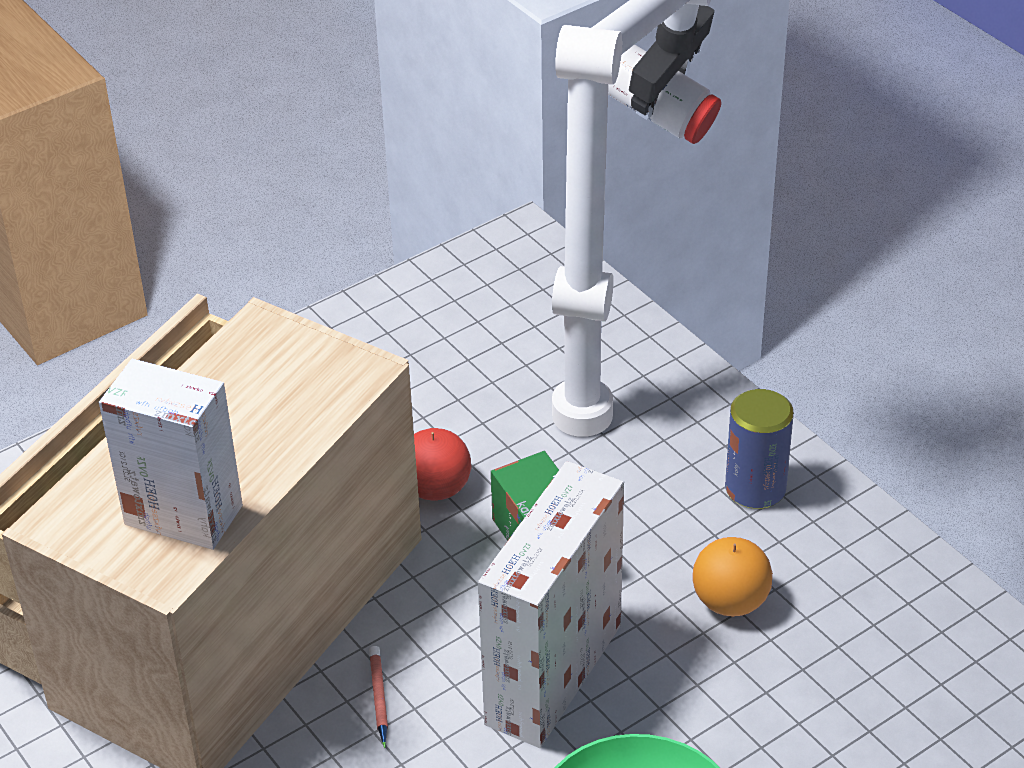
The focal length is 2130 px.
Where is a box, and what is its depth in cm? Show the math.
Position in the image: (172, 453)
Edges: (112, 463), (233, 445)
Size in the image = √((233 - 112)² + (463 - 445)²) = 122 px
True size ≈ 10.7 cm
Depth = focal length × true size / size in the image = 2130 × 10.7 / 122 = 186.8 cm
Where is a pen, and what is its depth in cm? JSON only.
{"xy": [378, 692], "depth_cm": 209.6}
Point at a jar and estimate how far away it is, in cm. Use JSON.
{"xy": [673, 103], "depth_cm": 260.7}
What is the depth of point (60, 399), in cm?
365.3
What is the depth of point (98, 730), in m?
2.07
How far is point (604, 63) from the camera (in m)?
2.06
